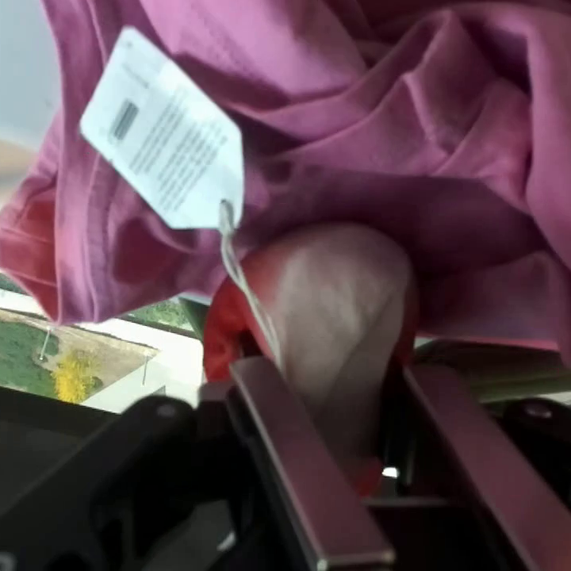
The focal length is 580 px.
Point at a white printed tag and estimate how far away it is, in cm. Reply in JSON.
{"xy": [171, 136], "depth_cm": 14.3}
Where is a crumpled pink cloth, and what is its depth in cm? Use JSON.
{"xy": [457, 118], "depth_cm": 12.7}
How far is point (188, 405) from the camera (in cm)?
11.9
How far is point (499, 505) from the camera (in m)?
0.086
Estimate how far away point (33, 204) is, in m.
0.176
